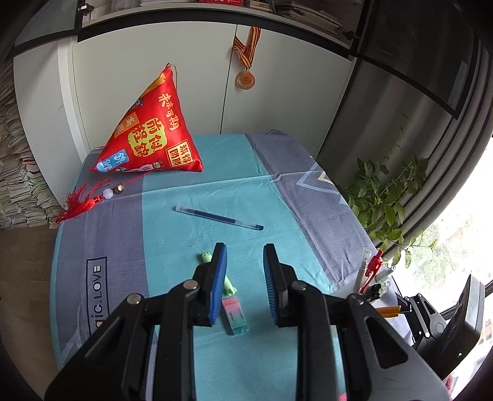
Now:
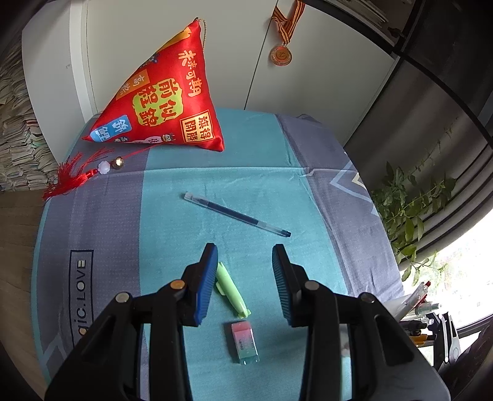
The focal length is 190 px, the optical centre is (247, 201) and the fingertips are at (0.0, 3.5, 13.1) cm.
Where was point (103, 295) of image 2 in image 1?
[116, 290]
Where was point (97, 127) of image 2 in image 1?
[101, 160]
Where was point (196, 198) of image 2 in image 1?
[185, 208]
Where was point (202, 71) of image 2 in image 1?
[178, 108]
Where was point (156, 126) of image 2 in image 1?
[148, 156]
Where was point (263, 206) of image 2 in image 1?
[239, 209]
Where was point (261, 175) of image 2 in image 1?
[235, 185]
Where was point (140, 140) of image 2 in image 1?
[136, 169]
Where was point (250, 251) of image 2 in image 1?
[231, 243]
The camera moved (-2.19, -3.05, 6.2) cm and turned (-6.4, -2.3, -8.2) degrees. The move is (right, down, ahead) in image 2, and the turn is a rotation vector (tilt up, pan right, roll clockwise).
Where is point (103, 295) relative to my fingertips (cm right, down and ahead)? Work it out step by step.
Same point in image 1: (116, 290)
Lens distortion: too large to triangulate
Depth by eye ≈ 14.1 cm
Right of the camera ≈ -15.6 cm
Down from the camera ≈ 10.1 cm
Offset = (right, down, depth) − fingertips = (-15.6, 10.1, 14.1) − (0.0, 3.5, 13.1) = (-15.6, 6.6, 1.0) cm
Between the fingers? no
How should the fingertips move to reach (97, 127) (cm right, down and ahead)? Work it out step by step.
Same point in image 1: (101, 160)
Lens distortion: too large to triangulate
Depth by eye ≈ 16.7 cm
Right of the camera ≈ -18.7 cm
Down from the camera ≈ -9.2 cm
Offset = (right, down, depth) − fingertips = (-18.7, -9.2, 16.7) − (0.0, 3.5, 13.1) = (-18.7, -12.7, 3.6) cm
Between the fingers? no
